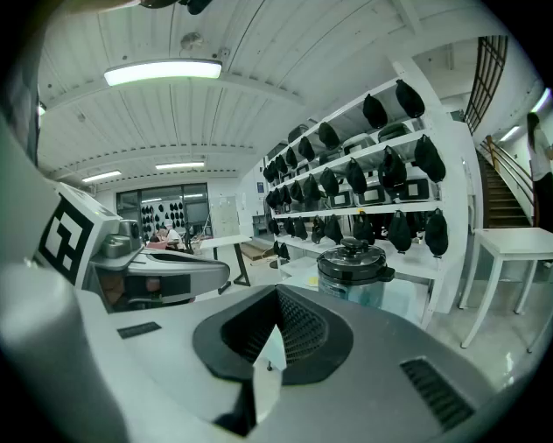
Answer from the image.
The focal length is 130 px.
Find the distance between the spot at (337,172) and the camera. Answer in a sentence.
As far as I can tell, the spot at (337,172) is 1.32 m from the camera.

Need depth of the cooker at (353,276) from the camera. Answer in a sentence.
In this image, the depth of the cooker at (353,276) is roughly 0.34 m.

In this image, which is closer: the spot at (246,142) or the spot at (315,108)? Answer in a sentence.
Depth-wise, of the spot at (246,142) and the spot at (315,108), the nearer is the spot at (315,108).

